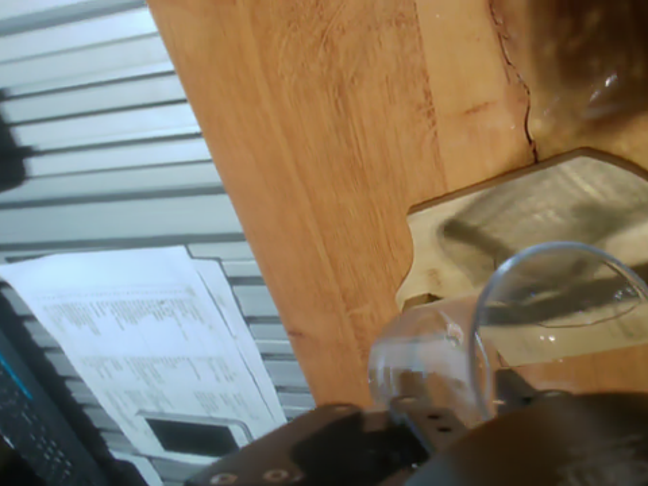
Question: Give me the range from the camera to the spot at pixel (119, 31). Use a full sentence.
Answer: The spot at pixel (119, 31) lies at roughly 408 millimeters from the camera.

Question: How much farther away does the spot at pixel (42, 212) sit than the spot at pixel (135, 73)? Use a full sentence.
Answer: Along the optical axis, the spot at pixel (42, 212) is offset behind the spot at pixel (135, 73) by 118 millimeters.

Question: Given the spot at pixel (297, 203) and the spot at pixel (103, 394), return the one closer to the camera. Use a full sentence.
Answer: Out of the spot at pixel (297, 203) and the spot at pixel (103, 394), closest to the camera is the spot at pixel (297, 203).

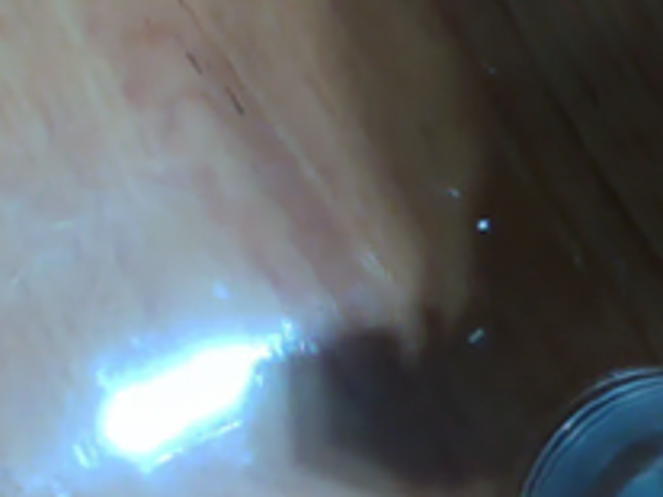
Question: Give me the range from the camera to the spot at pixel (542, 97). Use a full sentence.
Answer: The spot at pixel (542, 97) lies at roughly 321 millimeters from the camera.

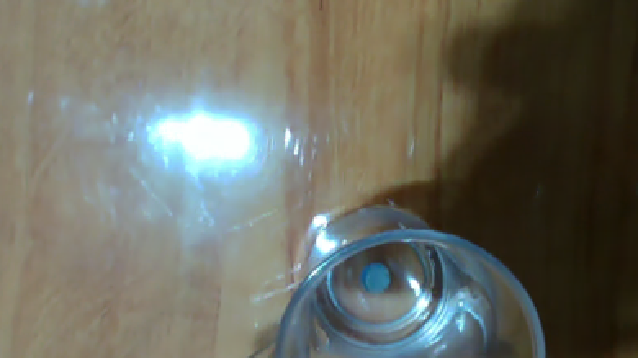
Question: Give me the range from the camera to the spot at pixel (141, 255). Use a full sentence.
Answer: The spot at pixel (141, 255) lies at roughly 375 millimeters from the camera.

